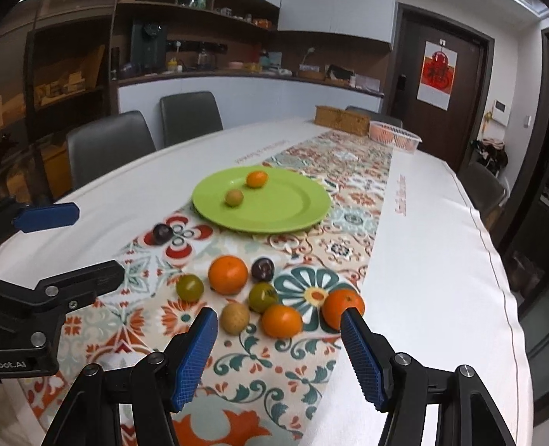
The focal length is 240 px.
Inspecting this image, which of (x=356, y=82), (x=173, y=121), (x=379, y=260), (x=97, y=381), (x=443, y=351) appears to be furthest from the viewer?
(x=356, y=82)

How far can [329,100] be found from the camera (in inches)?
73.26

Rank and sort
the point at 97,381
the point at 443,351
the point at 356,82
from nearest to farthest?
the point at 97,381 < the point at 443,351 < the point at 356,82

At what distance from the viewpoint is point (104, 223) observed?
316 mm

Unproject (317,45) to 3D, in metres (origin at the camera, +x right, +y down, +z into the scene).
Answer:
(0.398, -1.749, 1.845)

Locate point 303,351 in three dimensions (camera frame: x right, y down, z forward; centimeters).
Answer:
(2.6, 11.2, 18.7)

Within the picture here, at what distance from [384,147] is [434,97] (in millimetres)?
1630

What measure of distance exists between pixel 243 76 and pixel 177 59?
519 millimetres

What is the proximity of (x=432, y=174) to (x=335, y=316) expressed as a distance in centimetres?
76.1

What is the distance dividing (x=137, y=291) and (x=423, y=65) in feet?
8.715

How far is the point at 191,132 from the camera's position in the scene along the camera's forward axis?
3.729ft

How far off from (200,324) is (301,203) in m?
0.310

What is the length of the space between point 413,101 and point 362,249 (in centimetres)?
233.6

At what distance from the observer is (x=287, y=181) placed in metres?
0.443

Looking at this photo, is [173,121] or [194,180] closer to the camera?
[194,180]

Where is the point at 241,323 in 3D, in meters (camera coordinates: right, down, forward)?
(-0.028, 0.084, 0.188)

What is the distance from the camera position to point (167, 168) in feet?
1.659

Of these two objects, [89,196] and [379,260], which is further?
[89,196]

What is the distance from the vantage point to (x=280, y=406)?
14.3 centimetres

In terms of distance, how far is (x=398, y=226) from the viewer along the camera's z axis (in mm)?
378

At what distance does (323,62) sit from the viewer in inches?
75.27

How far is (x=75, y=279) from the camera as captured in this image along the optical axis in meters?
0.085

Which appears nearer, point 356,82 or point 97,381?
point 97,381
